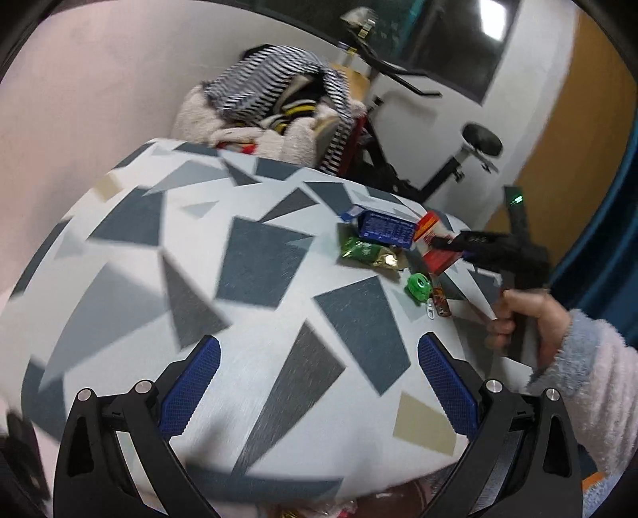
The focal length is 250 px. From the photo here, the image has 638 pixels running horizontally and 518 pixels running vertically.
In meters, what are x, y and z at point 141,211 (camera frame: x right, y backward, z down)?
(-0.242, -0.269, -0.074)

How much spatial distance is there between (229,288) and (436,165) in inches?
51.64

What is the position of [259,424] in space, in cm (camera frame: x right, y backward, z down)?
(-4.4, -15.5, 12.2)

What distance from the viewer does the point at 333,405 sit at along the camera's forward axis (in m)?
0.18

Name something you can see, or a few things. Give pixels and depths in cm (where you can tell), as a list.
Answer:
- black exercise machine (458,159): 87.1 cm
- fluffy sleeve (585,382)

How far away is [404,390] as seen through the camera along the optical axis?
212 mm

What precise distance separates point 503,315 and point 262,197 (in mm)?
391

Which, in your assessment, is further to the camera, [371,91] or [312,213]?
[371,91]

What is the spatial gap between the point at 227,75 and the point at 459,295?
955mm

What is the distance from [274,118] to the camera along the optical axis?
27.02 inches

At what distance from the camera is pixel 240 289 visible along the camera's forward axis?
0.24m

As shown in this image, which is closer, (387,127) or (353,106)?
(353,106)

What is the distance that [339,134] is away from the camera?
68.5 centimetres

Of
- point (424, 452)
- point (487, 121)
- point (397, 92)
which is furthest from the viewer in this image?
point (397, 92)

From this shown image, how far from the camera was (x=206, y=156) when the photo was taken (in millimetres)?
443

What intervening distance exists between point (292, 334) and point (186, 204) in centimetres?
24.2

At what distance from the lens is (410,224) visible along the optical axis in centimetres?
33.5

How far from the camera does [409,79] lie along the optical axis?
1.02 m
